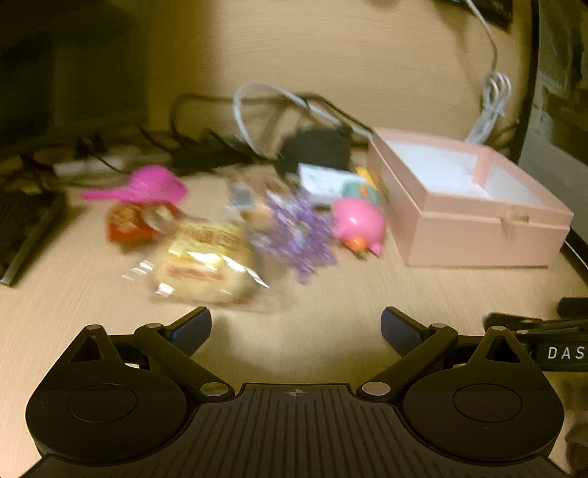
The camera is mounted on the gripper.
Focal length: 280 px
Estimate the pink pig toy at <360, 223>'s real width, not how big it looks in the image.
I'd put it at 4.3 centimetres.

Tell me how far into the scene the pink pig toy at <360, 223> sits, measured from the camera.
Its depth is about 22.6 centimetres.

